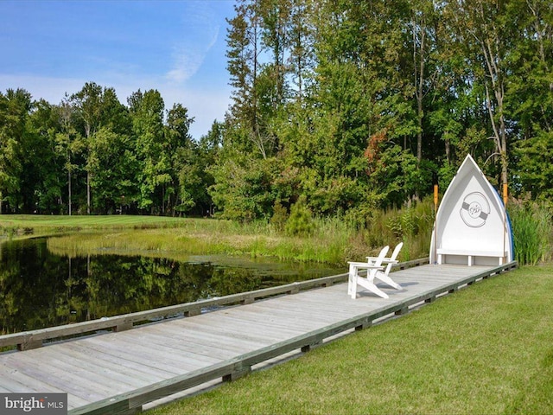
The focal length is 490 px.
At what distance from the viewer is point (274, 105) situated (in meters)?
36.0

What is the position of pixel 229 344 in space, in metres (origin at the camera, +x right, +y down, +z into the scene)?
(-0.62, 1.80, 6.38)

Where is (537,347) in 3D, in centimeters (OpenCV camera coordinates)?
(331, 178, 614)

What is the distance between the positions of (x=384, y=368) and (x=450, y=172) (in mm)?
27708

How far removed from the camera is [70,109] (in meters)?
57.4

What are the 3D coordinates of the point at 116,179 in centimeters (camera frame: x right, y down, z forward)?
(-1895, -332, 5741)

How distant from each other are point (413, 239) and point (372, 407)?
15.0m

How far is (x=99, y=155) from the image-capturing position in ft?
181

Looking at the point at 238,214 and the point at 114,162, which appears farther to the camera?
the point at 114,162

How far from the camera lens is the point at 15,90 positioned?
193 ft

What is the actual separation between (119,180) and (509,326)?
54.9 m

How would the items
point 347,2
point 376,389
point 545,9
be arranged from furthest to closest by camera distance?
point 347,2 > point 545,9 > point 376,389

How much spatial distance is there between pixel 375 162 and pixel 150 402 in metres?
24.3

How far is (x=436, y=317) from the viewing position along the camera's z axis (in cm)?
803

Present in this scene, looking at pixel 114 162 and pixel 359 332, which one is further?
pixel 114 162

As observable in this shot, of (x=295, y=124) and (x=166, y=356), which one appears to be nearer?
(x=166, y=356)

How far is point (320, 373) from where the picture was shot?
5.24 meters

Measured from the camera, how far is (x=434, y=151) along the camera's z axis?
3597cm

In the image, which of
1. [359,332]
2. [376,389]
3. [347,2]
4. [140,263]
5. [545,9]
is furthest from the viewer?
[347,2]

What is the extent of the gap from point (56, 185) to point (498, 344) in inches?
2215

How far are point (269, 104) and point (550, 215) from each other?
876 inches

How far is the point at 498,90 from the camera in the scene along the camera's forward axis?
2864 cm

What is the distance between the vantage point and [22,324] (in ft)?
30.3
